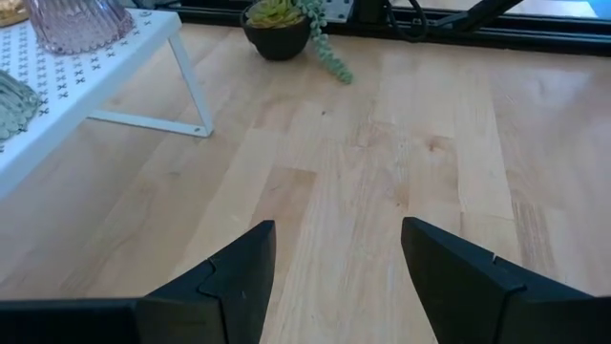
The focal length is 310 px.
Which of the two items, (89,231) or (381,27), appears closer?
(89,231)

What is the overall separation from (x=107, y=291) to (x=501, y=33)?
0.572 metres

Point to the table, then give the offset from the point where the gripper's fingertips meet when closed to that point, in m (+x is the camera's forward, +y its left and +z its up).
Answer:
[430,143], offset (0.232, -0.125, 0.054)

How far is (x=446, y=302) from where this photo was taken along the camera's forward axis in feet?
0.258

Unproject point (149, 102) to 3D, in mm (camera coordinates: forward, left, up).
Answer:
(405, 209, 96)

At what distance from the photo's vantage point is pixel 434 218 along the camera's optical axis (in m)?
0.283

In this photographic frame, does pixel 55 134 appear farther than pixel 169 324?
Yes

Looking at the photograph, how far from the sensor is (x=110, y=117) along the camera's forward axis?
38.7 centimetres

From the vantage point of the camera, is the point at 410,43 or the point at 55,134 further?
the point at 410,43

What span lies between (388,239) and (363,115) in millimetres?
166

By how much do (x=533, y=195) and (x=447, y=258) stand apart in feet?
0.927

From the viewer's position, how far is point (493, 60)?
438 mm

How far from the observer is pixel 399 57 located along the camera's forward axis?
1.478 feet

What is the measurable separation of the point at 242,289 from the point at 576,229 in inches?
12.68

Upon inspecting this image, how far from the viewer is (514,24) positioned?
46.9 cm

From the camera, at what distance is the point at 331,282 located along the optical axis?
0.250m

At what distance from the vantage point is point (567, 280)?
9.57 inches

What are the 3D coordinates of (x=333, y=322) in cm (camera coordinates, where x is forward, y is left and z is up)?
(23.1, -1.9, -11.0)
